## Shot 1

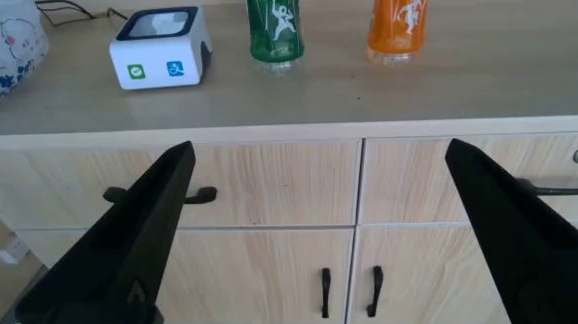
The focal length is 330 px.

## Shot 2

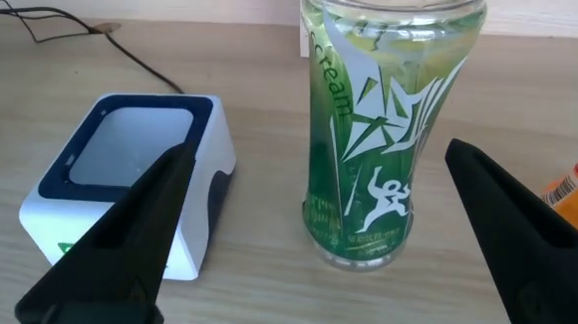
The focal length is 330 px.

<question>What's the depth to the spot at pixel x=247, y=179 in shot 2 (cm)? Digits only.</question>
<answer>26.0</answer>
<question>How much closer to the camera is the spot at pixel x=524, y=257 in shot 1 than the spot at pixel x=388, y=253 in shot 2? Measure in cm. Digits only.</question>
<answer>11.0</answer>
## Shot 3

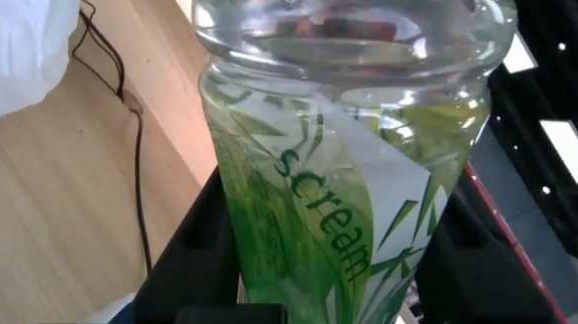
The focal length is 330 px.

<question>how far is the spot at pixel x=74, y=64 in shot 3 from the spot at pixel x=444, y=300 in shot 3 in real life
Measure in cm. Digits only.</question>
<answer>49.6</answer>
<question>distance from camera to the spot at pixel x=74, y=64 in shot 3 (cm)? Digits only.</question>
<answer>42.6</answer>
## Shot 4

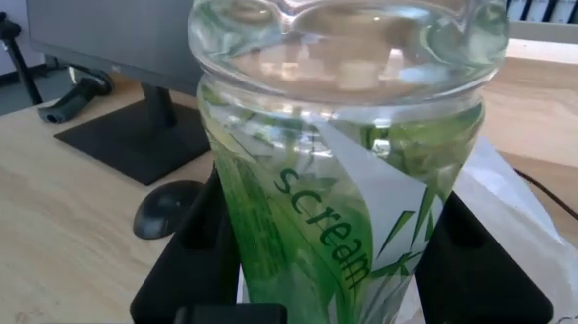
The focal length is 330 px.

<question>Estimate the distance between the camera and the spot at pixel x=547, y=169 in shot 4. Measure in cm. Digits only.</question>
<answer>42.2</answer>
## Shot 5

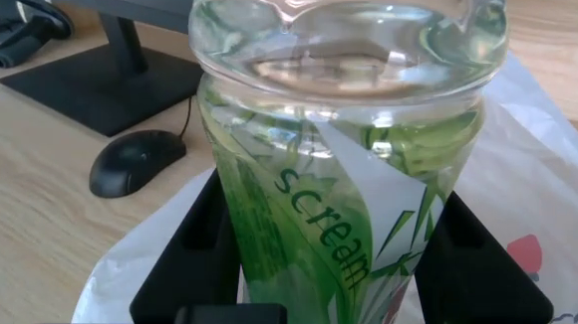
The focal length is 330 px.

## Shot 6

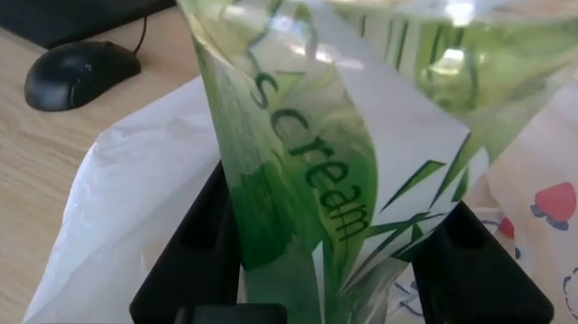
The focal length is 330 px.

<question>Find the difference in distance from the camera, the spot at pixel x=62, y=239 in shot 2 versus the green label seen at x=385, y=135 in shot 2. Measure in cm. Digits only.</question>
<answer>5.3</answer>
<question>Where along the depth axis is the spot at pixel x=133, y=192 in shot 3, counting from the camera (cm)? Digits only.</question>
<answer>37.7</answer>
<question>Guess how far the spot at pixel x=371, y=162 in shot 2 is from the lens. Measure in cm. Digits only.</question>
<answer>13.5</answer>
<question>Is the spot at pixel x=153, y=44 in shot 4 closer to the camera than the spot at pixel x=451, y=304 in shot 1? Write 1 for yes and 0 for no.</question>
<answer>1</answer>
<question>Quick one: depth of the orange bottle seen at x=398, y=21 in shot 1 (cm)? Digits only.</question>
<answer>36.2</answer>
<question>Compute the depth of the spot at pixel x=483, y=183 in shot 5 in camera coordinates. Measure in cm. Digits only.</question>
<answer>20.3</answer>
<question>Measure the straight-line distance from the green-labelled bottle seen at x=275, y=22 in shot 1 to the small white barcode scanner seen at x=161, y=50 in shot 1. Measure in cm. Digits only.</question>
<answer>12.9</answer>
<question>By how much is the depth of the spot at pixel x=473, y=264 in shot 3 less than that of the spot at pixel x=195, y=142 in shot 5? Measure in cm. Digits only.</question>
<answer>27.6</answer>
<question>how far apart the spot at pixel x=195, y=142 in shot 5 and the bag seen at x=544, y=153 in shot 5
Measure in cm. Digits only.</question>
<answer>29.7</answer>
